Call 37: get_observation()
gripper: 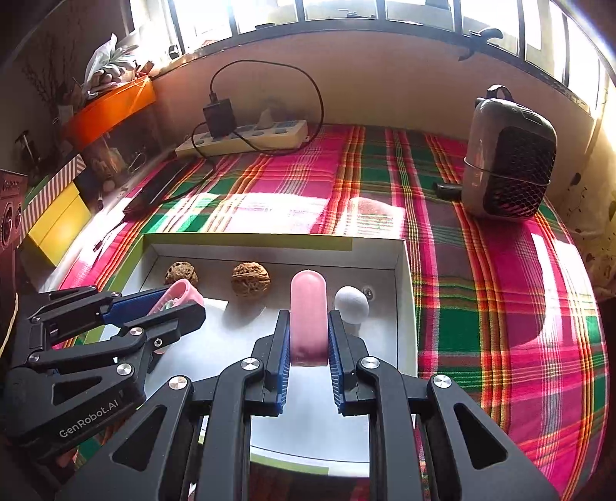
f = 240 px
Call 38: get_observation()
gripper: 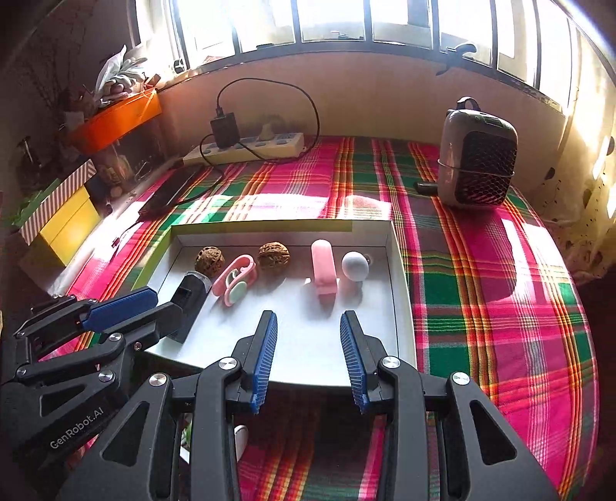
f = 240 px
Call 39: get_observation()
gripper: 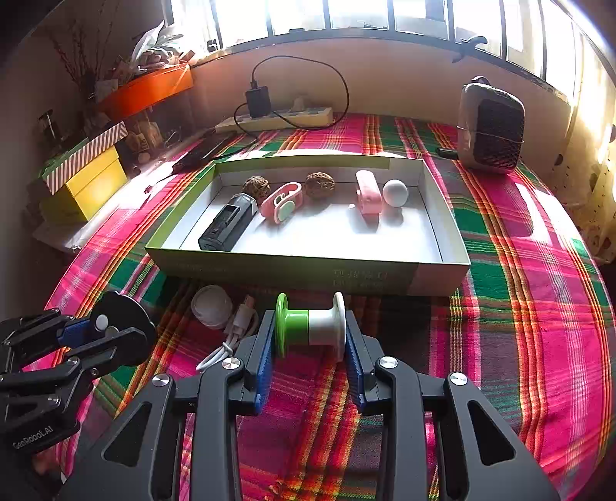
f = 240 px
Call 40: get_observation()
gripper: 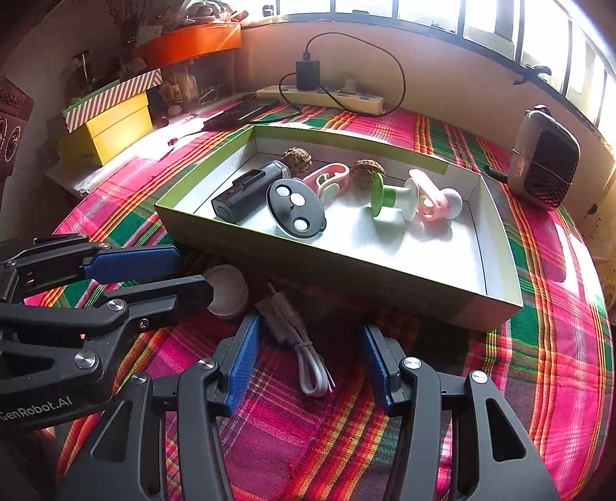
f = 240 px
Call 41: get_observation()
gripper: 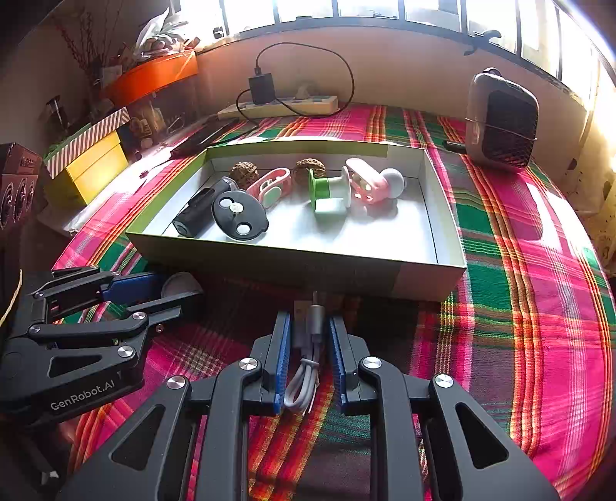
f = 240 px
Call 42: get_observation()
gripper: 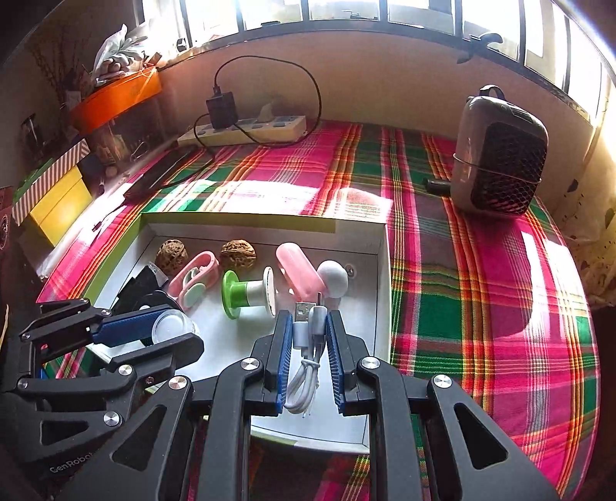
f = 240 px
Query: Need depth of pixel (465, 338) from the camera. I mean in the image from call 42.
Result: ~136 mm
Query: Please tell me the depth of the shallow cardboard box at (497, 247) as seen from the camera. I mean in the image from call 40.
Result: ~131 mm
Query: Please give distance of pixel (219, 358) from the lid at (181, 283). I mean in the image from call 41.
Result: ~55 mm
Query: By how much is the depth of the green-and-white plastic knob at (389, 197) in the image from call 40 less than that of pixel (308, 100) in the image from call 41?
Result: 232 mm
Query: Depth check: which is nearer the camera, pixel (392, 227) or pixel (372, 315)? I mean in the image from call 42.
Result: Pixel (372, 315)
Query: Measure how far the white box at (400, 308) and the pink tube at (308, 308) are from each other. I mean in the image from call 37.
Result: ~75 mm
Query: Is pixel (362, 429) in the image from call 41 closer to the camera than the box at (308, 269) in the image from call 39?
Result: Yes
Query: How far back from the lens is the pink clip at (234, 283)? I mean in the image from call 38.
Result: ~199 mm
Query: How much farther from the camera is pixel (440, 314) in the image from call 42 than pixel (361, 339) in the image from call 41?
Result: 57 mm
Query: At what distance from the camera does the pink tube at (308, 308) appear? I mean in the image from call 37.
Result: ~109 mm
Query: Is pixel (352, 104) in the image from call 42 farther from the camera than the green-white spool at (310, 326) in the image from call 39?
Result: Yes
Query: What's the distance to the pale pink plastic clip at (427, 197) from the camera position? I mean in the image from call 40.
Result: ~164 mm
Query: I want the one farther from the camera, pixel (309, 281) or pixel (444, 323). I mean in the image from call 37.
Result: Pixel (444, 323)
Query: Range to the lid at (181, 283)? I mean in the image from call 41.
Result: ~140 mm
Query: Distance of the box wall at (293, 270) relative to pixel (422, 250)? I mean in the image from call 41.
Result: ~95 mm
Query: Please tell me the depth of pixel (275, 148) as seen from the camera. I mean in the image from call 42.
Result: ~341 mm
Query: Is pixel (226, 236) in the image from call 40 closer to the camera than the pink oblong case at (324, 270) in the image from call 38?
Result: Yes
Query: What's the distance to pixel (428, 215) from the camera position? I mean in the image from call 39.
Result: ~204 mm
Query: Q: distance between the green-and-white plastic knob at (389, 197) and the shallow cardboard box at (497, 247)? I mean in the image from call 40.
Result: ~92 mm
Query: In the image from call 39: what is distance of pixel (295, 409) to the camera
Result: ~113 mm
